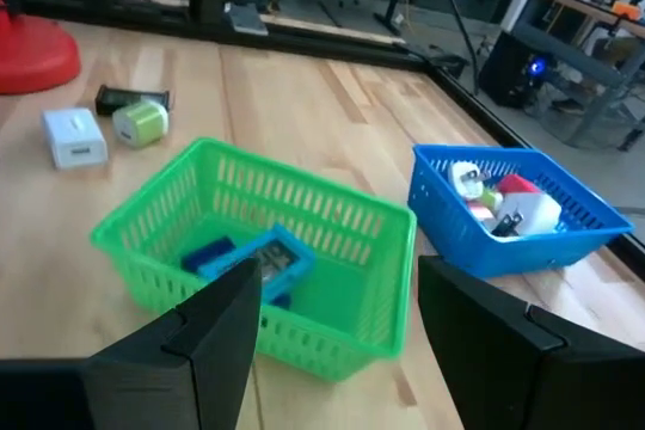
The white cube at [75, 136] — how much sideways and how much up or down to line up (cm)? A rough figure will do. left 19 cm, up 1 cm
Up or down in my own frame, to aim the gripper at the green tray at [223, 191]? down
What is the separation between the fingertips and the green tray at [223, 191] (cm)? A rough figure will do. 19 cm
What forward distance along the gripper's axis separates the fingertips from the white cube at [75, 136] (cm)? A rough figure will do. 19 cm
